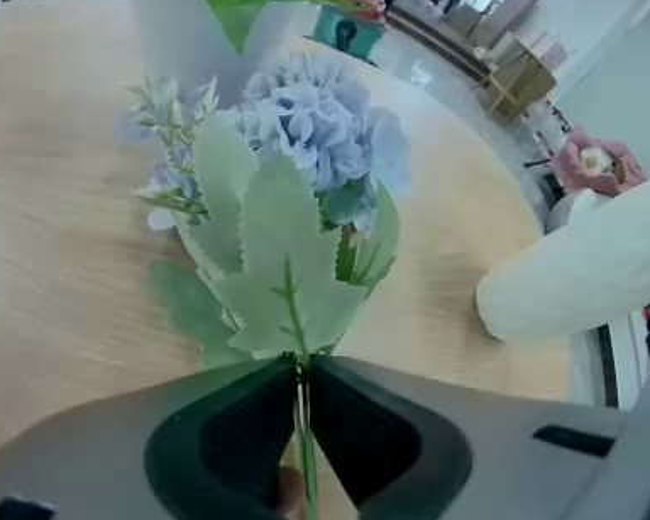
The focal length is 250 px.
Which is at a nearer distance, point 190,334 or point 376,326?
point 190,334

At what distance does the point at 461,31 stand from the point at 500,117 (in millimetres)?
2307

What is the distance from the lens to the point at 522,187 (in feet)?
5.50

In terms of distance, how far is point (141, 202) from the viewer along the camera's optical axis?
121 millimetres

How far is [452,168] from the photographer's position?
276 mm

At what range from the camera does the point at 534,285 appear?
0.16 meters

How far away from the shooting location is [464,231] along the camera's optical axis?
0.24 m

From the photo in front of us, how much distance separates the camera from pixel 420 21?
2.25m

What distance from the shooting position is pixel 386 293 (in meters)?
0.17

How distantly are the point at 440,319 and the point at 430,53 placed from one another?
3.26 meters

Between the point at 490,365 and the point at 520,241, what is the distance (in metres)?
0.18

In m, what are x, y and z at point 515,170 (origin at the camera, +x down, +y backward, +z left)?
(-0.677, -1.756, -1.549)

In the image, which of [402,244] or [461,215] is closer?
[402,244]

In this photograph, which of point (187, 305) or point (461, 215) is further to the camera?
point (461, 215)

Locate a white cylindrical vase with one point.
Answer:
(618, 258)

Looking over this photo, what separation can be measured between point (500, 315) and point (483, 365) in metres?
0.04

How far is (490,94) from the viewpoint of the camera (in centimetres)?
218.0

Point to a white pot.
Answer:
[205,46]

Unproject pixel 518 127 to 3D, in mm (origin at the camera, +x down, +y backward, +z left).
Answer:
(-1408, -2318, -2221)
